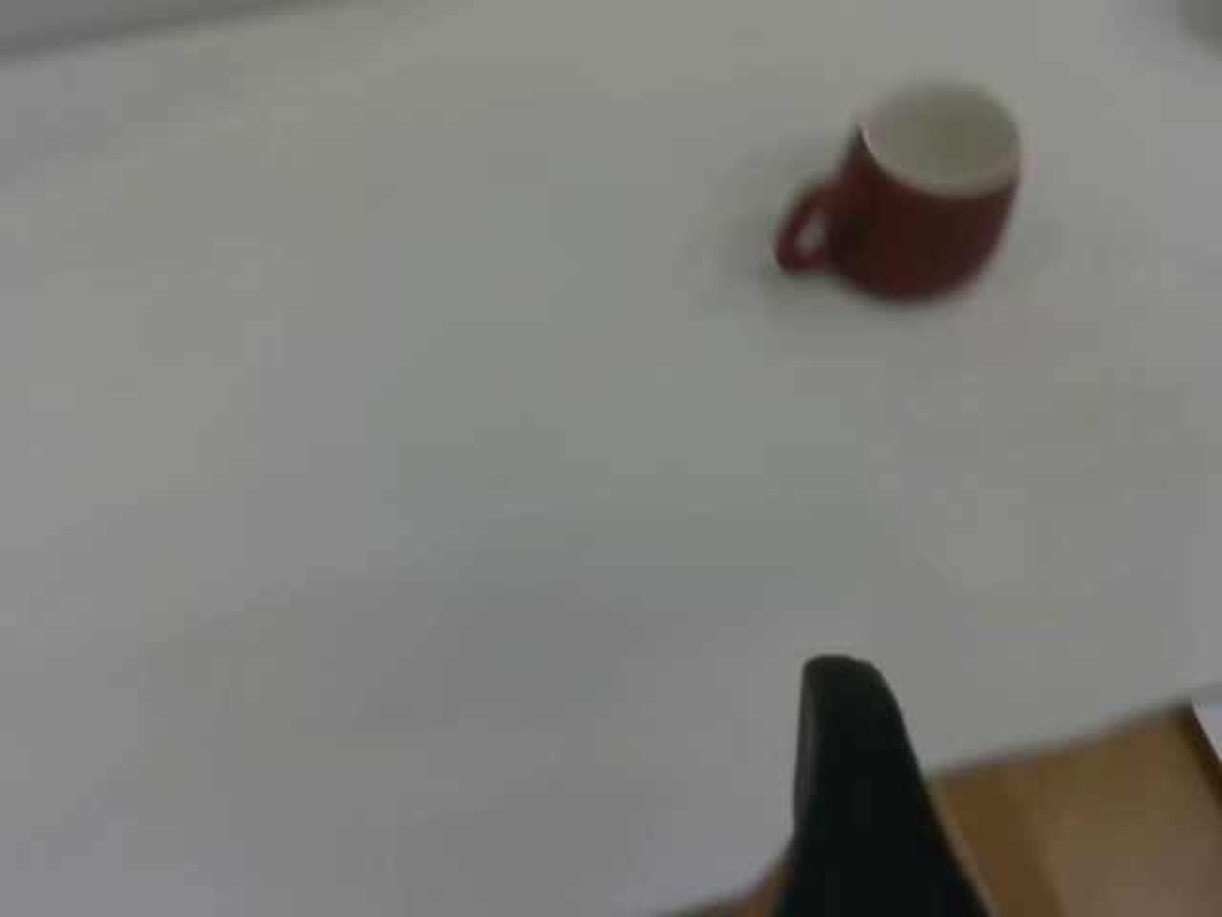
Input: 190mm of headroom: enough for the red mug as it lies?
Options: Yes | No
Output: Yes
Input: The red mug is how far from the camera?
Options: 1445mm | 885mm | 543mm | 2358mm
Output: 543mm
